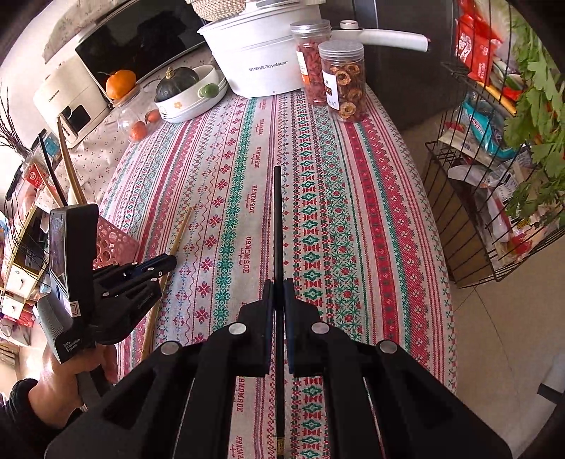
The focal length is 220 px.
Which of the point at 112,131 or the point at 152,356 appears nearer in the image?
the point at 152,356

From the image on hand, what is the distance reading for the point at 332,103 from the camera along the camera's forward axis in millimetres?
265

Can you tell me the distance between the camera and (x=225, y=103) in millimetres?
390

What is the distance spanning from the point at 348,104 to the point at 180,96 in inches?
12.13

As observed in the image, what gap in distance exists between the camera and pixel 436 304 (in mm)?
151

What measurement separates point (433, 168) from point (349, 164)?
260mm

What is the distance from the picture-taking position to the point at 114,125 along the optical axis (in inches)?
18.99

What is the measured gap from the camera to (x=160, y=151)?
373 millimetres

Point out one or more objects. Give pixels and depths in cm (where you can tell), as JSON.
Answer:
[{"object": "wooden chopstick", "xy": [176, 243], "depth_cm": 25.9}, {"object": "black chopstick", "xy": [278, 219]}, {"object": "pink basket", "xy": [113, 243], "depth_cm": 23.4}]

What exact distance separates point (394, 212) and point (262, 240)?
14.5 cm

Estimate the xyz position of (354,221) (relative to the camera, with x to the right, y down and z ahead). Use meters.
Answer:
(0.078, -0.012, 0.214)

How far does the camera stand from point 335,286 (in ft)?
0.62

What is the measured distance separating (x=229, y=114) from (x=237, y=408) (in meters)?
0.45

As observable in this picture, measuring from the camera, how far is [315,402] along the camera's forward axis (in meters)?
0.14

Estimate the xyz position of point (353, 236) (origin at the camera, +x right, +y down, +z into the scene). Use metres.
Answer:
(0.074, 0.003, 0.207)

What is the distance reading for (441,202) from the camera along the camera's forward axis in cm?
36.1

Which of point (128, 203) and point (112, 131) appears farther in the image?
point (112, 131)

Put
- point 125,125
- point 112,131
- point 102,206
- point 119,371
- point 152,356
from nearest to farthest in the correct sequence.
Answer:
1. point 152,356
2. point 119,371
3. point 102,206
4. point 125,125
5. point 112,131
